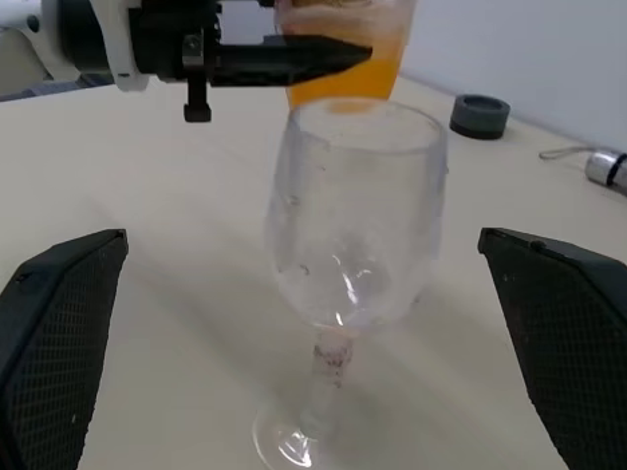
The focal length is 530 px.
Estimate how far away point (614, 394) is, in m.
0.066
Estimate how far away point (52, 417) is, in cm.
6.8
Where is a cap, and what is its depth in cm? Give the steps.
Pixel: (478, 115)
Opposite edges: (452, 110), (506, 123)
Apparent size = √((506 − 452)² + (123 − 110)²) = 56 px
Physical size ≈ 6.5 cm
Distance = focal length × physical size ÷ apparent size = 530 × 6.5 ÷ 56 = 61.5 cm
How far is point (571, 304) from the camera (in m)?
0.076
